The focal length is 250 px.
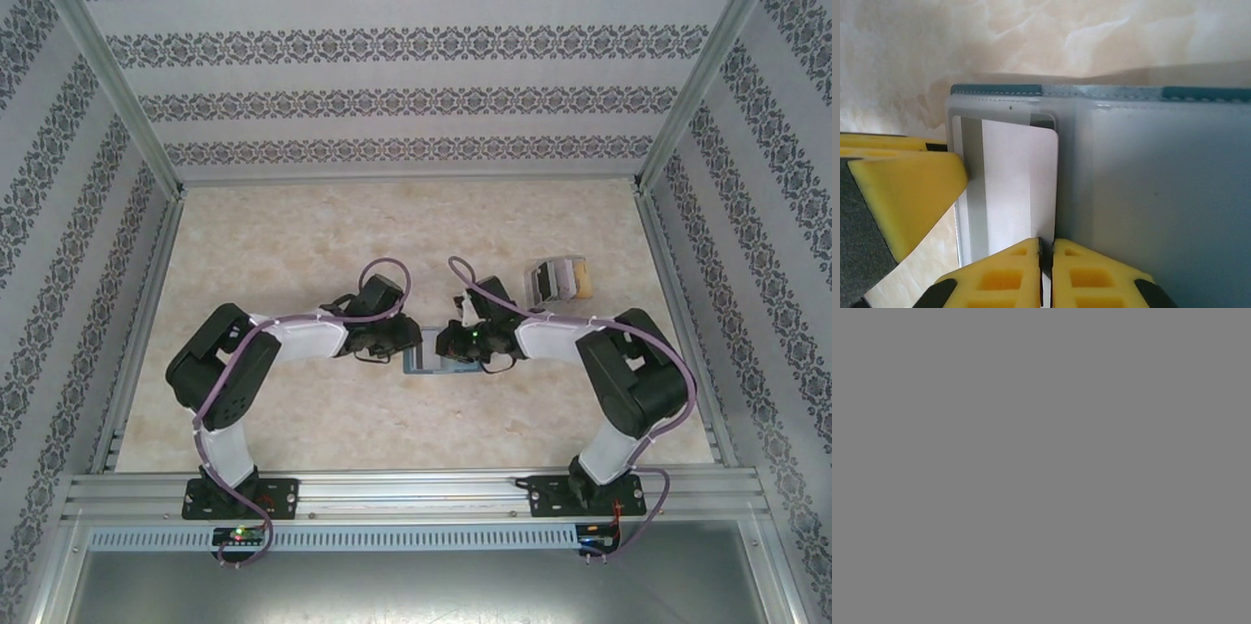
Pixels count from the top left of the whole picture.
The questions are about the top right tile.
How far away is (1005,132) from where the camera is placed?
0.321 ft

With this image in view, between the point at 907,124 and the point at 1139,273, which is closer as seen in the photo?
the point at 1139,273

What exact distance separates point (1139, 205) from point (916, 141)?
104 millimetres

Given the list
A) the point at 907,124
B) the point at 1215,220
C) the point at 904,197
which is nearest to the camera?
the point at 1215,220

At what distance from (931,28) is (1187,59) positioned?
0.125m

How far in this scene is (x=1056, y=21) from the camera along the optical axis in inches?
3.36

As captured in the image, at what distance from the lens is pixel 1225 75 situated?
6.0 centimetres

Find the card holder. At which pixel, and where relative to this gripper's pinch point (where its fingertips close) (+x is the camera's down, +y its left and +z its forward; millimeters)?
(995, 88), offset (-64, 22, 14)

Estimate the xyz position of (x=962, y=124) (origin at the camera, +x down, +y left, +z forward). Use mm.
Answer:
(-15, 38, 115)

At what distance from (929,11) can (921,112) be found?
0.057 metres

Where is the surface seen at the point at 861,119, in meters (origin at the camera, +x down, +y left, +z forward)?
(-0.034, 0.167, 0.226)

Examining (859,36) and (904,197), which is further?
(859,36)

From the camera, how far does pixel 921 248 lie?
7.73 inches

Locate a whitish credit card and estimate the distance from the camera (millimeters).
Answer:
(1014,180), 99 millimeters

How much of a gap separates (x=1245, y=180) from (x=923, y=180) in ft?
0.307

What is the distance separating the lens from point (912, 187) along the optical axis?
0.084 meters

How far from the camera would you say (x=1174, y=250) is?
0.067 meters

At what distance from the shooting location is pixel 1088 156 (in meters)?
0.078

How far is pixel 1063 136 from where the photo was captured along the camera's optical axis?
0.272 feet
